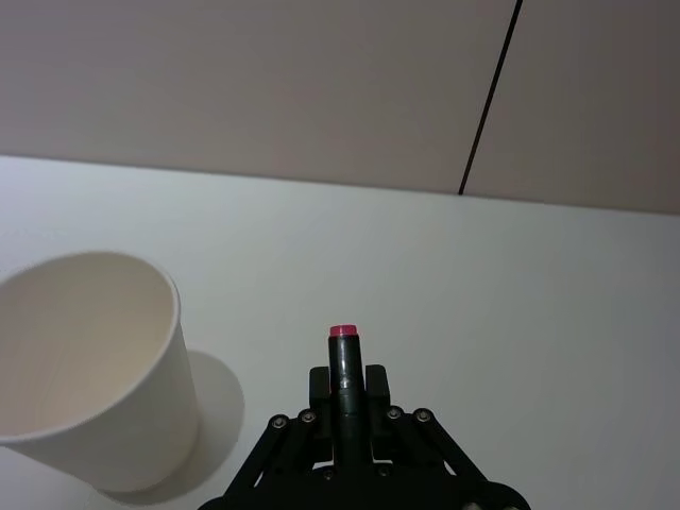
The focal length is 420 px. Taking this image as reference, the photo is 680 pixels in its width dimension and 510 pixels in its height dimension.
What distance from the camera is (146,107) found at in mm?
406

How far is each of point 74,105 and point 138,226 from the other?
6.89 inches

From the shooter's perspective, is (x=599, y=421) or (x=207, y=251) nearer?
(x=599, y=421)

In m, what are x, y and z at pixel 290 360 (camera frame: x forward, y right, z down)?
(0.284, -0.032, 0.071)

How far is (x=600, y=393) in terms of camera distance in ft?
0.920

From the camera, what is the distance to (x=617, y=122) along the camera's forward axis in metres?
0.369

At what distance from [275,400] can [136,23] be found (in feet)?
1.060

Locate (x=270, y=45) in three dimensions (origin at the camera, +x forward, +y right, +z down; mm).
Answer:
(348, -56, -176)

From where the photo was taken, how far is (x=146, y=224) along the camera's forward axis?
1.123 ft

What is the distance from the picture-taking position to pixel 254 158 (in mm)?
440

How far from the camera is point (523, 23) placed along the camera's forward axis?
314 mm

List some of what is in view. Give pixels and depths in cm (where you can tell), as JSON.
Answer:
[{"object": "cup", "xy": [90, 373]}, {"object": "dark pen", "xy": [342, 359], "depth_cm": 15.5}]

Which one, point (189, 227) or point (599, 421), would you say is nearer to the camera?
point (599, 421)

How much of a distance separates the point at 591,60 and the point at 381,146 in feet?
0.606

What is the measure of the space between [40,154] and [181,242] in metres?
0.259

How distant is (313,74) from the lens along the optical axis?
0.364m

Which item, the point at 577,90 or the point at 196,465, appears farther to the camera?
the point at 577,90

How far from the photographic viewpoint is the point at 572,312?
0.314 meters
